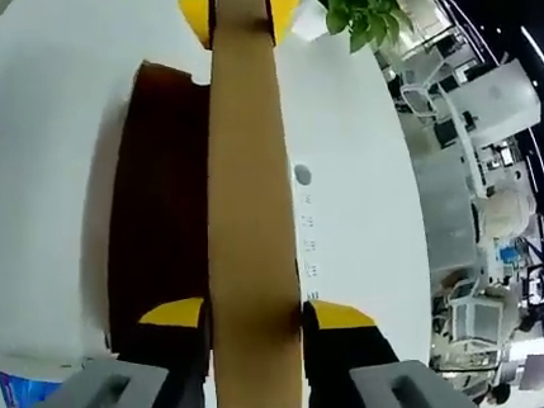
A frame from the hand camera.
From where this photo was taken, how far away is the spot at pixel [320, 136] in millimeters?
around 562 mm
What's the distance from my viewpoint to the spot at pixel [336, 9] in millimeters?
around 483 mm
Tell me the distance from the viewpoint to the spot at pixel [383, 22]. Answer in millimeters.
around 483 mm
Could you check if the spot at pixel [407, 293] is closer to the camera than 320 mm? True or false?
false
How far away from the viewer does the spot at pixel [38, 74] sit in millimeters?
around 223 mm
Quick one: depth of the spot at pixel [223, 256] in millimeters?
around 115 mm
